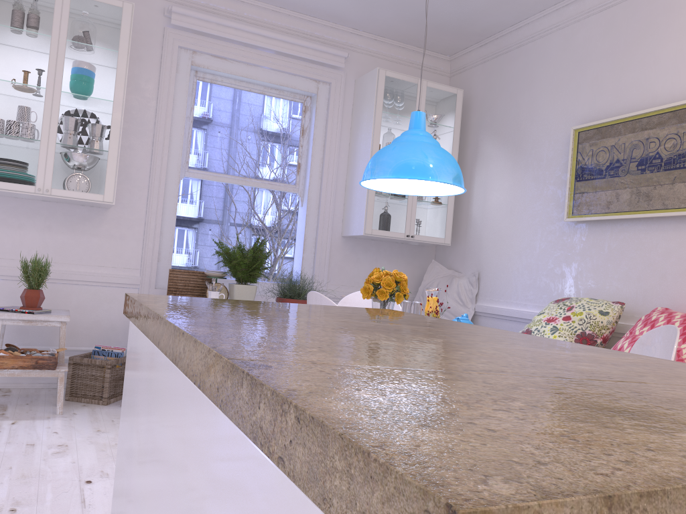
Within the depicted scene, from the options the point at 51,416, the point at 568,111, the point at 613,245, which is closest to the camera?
the point at 51,416

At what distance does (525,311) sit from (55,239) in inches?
129

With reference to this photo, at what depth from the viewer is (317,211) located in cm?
486

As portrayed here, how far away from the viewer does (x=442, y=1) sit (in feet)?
14.0

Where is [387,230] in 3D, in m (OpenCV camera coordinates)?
(0.35, -0.21, 4.65)

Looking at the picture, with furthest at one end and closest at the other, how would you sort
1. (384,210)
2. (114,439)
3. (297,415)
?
(384,210)
(114,439)
(297,415)

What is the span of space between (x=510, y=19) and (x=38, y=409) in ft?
13.5

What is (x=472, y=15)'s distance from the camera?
4.44 meters

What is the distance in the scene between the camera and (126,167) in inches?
165

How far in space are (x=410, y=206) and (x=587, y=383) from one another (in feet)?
13.9

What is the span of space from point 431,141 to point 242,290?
1661 mm

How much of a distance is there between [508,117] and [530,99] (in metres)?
0.25

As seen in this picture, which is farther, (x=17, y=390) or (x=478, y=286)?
(x=478, y=286)

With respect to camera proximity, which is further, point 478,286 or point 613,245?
point 478,286

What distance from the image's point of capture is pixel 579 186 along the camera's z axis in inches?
151

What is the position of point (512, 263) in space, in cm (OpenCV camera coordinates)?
(126, 5, 441)

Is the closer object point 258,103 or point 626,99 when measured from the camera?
point 626,99

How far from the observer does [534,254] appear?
4221 mm

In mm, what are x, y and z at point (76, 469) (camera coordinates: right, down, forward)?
(-1128, 899, 2511)

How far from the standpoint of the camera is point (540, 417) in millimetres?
381

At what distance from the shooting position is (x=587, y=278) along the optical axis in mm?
3776

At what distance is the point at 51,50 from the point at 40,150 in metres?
0.62

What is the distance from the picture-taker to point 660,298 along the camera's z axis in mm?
3311
